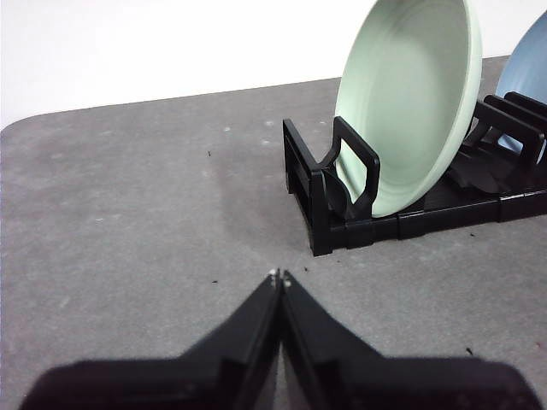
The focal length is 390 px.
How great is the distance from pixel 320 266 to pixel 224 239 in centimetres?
9.6

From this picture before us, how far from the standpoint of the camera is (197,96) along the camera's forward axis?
0.734m

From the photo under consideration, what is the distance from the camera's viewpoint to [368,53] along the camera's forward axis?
382 millimetres

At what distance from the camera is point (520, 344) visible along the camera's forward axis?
9.66 inches

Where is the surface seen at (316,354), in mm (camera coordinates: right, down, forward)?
(7, 30, 79)

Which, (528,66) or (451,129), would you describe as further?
(528,66)

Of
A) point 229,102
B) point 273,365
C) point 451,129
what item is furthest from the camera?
point 229,102

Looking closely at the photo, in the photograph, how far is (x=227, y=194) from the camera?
42.9 cm

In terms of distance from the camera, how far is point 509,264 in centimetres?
30.4

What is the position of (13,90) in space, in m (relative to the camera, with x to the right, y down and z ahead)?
(-0.475, -0.206, 0.691)

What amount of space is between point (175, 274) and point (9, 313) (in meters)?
0.128

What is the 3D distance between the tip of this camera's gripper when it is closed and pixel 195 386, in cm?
8.1

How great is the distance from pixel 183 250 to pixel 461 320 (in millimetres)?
231

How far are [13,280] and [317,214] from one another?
26.7 centimetres

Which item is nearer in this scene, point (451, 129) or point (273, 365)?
point (273, 365)

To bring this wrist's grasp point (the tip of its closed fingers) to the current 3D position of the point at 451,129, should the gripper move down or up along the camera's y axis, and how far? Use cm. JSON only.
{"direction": "up", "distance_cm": 7.7}

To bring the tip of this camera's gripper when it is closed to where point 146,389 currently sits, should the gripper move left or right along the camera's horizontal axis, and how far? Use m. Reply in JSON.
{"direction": "left", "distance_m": 0.018}

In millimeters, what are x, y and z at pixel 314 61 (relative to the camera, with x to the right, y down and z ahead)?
(67, -284, 764)

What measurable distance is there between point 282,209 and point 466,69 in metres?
0.211

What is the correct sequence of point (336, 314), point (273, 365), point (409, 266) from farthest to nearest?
point (409, 266)
point (336, 314)
point (273, 365)

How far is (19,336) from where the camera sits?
0.284m

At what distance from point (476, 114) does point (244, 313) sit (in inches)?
15.10

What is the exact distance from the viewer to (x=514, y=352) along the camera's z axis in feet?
0.792

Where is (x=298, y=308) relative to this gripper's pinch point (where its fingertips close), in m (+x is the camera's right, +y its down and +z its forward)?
(0.005, 0.000, -0.032)

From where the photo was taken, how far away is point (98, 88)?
0.717 m

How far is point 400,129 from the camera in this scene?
33.8 centimetres

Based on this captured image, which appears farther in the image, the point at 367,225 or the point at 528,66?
the point at 528,66
